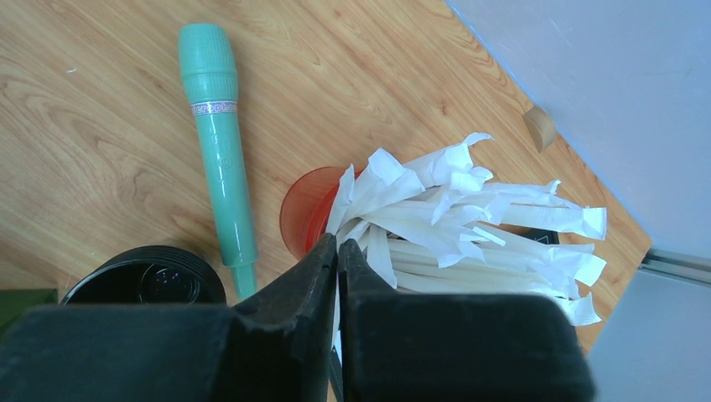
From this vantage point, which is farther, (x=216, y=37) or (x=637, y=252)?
(x=637, y=252)

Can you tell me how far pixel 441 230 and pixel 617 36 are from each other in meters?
0.29

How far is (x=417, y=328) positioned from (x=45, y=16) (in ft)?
1.25

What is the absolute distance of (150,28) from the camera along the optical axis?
0.30 metres

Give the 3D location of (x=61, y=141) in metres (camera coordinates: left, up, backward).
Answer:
(0.235, 0.047, -0.288)

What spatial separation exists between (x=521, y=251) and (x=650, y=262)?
1.755ft

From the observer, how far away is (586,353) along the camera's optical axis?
50.8 centimetres

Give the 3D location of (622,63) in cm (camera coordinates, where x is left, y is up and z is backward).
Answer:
(-24.8, 12.5, -32.6)

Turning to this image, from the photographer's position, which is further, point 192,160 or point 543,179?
point 543,179

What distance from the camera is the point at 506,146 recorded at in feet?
1.42

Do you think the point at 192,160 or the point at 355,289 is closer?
the point at 355,289

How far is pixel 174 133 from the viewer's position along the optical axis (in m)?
0.32

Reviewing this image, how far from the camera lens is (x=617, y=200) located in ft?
1.65

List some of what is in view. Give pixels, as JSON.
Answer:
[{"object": "red cup", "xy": [302, 211]}]

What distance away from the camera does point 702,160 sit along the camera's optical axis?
1.187 ft

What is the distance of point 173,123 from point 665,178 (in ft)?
1.75

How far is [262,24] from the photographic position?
33.1 cm

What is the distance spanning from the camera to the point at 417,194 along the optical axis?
0.16 meters
